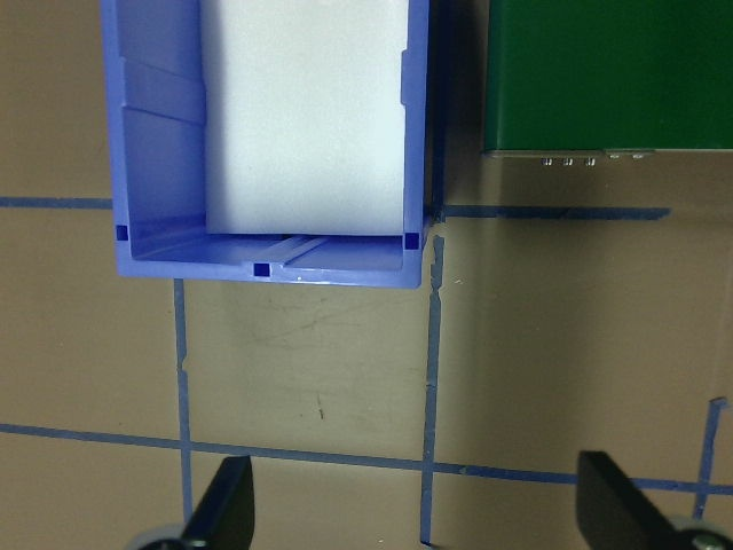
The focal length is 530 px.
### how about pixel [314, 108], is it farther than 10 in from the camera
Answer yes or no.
Yes

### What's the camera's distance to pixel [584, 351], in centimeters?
Around 45.3 cm

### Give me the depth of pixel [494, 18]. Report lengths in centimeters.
Around 36.0 cm

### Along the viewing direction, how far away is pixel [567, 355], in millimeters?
Around 456 mm

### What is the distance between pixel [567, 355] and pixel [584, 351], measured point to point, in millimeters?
Around 15 mm

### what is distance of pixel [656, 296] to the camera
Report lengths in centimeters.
Around 43.6 cm

